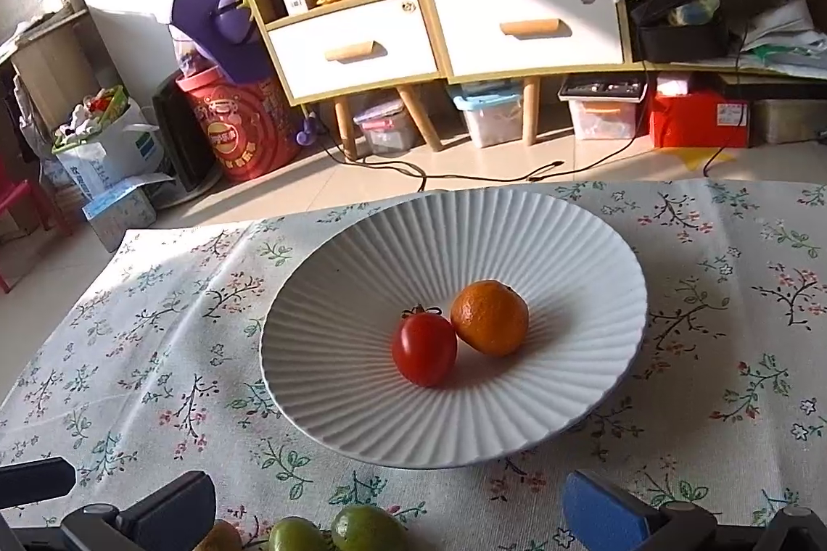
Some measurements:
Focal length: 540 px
Am I right that the red tomato is wider than 7 cm? Yes or no? Answer: No.
The orange mandarin: how wide in centimeters? Roughly is fine. Answer: About 4 cm.
So how far away from us is the white ribbed plate in this picture in centimeters? Roughly is fine. Answer: About 29 cm.
